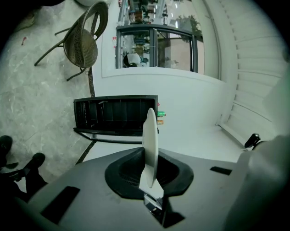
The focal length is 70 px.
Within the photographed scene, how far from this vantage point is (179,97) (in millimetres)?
955

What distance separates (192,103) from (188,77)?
0.41 metres

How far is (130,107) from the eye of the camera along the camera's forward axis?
2.864ft

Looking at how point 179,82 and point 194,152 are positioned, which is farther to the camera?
point 179,82

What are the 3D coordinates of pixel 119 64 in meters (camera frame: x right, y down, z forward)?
(-0.439, -0.878, 0.999)

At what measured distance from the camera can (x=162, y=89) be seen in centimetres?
91.8

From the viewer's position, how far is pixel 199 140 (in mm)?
914

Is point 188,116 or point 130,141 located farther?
point 188,116

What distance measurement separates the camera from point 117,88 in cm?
90.7

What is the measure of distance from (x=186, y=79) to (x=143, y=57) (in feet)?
2.58

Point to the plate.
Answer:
(149, 135)

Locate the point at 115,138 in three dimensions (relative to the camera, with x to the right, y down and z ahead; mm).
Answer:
(-404, 326, 899)

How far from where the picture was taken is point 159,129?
114.0 cm

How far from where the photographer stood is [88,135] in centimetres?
83.6

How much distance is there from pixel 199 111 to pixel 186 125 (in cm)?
34.9

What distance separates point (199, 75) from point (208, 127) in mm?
1052

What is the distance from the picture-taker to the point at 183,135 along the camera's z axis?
3.442 ft

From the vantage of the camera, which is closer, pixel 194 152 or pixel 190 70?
pixel 194 152
